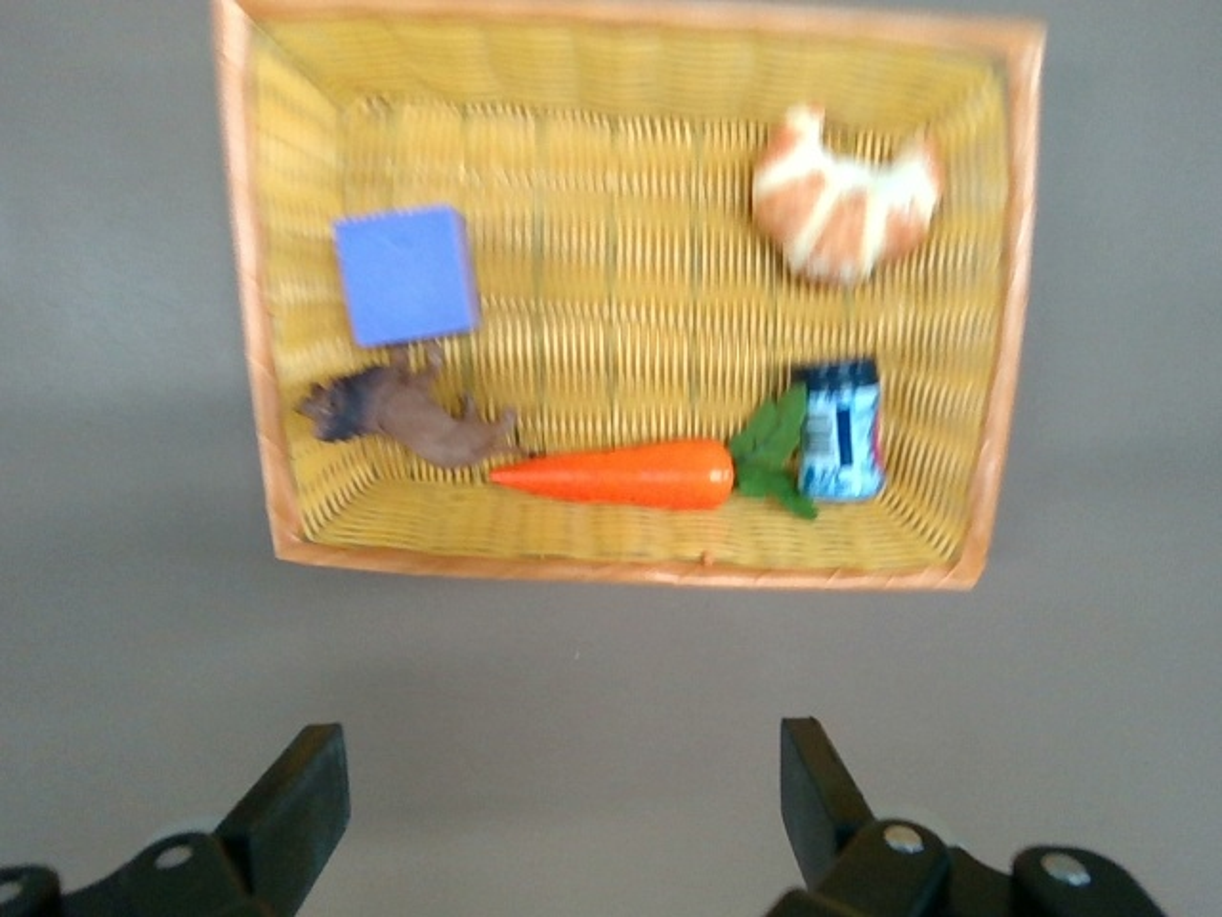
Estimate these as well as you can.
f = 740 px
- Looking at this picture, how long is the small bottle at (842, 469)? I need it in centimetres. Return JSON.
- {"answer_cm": 8}
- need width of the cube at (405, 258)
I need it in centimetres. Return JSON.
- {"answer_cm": 6}
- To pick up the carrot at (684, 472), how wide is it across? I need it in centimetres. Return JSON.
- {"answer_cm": 3}
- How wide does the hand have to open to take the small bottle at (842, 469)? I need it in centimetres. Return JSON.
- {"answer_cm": 4}
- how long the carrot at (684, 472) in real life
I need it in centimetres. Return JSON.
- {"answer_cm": 14}
